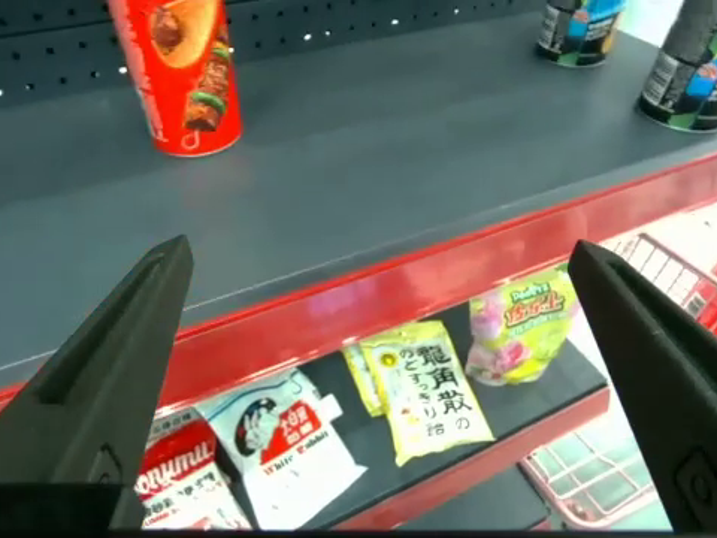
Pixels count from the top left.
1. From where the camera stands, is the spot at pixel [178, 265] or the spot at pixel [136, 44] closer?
the spot at pixel [178, 265]
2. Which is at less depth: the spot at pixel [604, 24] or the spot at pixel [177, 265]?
the spot at pixel [177, 265]
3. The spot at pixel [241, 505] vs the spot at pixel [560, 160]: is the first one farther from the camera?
yes
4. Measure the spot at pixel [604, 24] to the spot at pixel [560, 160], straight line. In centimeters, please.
~19.0 centimeters
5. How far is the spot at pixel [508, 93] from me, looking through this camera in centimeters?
~41.9 centimeters
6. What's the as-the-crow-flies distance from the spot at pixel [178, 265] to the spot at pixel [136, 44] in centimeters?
~24.0 centimeters
